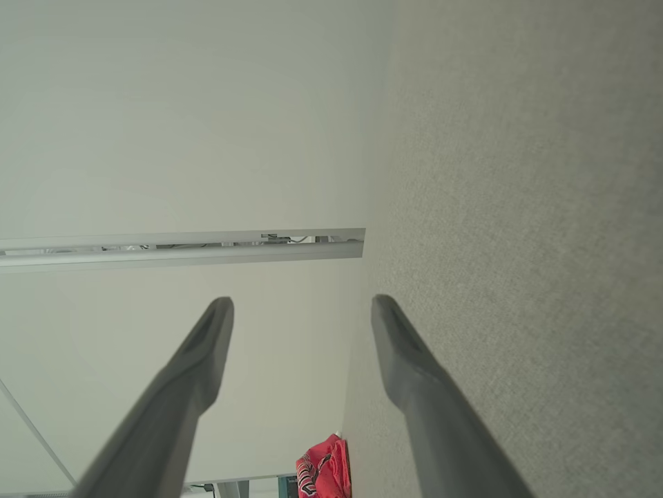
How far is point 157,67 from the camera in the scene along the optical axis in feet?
1.710

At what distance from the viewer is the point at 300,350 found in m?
0.892

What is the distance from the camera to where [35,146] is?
535mm

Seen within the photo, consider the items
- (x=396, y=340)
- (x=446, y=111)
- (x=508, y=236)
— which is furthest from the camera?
(x=446, y=111)

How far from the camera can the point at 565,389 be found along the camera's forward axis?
0.121 m

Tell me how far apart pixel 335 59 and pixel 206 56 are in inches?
8.27

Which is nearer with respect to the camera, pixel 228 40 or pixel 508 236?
pixel 508 236

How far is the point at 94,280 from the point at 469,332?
0.751 metres

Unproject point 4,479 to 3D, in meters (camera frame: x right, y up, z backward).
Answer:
(-1.035, -0.736, -0.942)

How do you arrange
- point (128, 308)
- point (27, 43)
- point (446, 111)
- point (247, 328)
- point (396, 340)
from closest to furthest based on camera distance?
point (396, 340) < point (446, 111) < point (27, 43) < point (128, 308) < point (247, 328)

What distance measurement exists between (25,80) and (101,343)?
566 millimetres

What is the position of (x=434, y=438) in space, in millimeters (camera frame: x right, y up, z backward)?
(19, -36, -66)

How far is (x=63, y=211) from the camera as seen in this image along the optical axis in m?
0.599

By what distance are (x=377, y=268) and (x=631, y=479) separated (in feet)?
0.876

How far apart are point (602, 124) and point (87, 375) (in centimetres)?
103.5

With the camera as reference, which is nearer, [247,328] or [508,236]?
[508,236]

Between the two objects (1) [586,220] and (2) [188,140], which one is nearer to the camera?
(1) [586,220]

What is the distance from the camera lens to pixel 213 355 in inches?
3.20

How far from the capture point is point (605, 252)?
0.107 meters

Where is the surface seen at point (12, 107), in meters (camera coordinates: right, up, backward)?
(-0.523, 0.233, -0.498)

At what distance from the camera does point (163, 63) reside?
0.521 meters

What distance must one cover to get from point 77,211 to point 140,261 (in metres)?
0.148

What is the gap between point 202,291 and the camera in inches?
29.22
